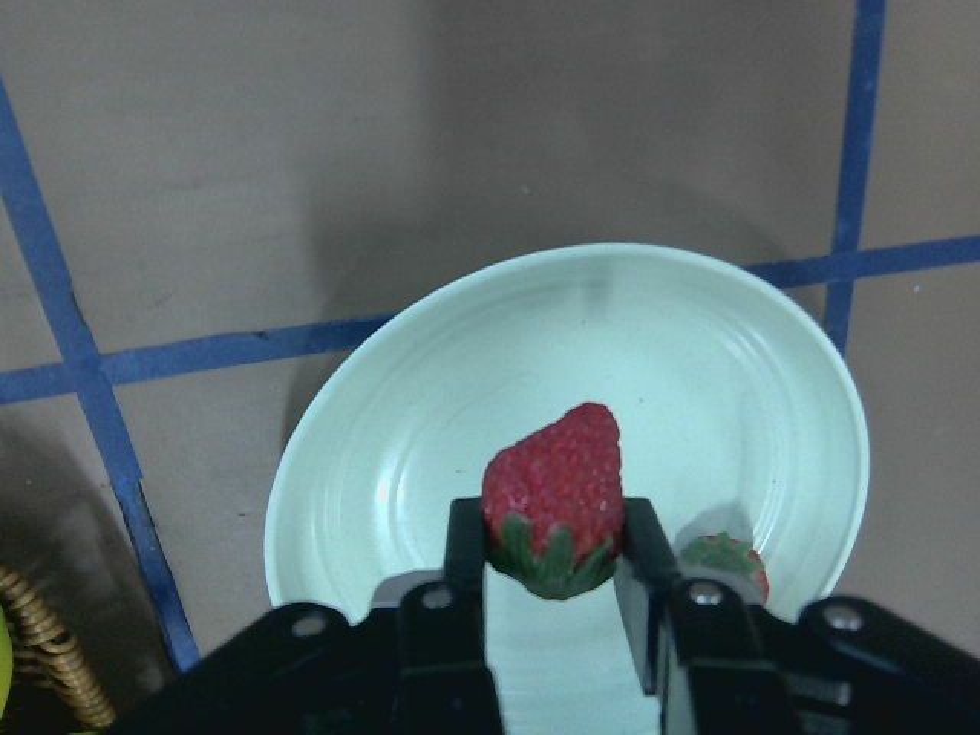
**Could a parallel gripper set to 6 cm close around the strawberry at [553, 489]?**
yes

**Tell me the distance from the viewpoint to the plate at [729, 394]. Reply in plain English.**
That's 23.7 cm.

